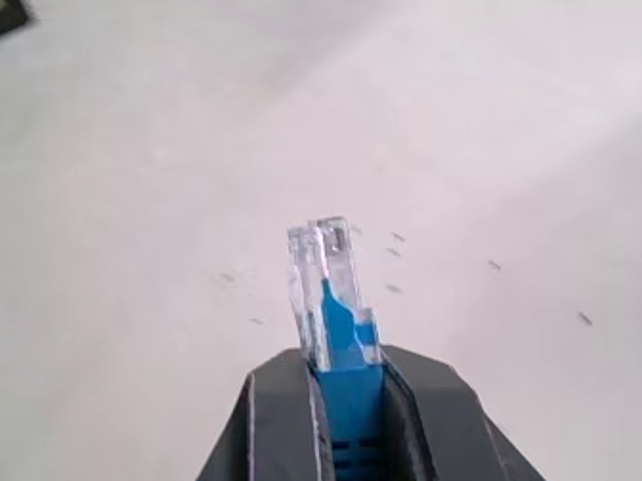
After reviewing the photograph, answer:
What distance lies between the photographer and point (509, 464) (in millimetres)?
71

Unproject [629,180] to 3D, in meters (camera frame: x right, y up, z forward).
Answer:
(0.073, 0.014, 0.185)

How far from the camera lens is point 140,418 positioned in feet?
0.658

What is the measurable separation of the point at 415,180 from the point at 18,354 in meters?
0.127

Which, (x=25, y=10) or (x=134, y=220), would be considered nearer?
(x=25, y=10)

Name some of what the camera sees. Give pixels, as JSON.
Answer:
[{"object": "blue cable", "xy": [346, 376]}]

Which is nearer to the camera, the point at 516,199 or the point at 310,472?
the point at 310,472

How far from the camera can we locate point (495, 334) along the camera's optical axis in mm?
179

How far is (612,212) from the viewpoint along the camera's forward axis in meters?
0.183

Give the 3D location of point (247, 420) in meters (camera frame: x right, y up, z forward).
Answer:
(-0.007, -0.018, 0.075)

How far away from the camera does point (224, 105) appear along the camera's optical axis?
0.797 feet

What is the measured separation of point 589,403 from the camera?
0.165m

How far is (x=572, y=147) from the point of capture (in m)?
0.194

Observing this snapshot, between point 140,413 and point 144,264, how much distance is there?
0.151 feet

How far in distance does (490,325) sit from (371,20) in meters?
0.106

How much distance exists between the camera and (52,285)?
22.8 cm

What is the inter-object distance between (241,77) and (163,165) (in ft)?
0.124

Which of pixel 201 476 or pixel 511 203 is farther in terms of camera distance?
pixel 511 203
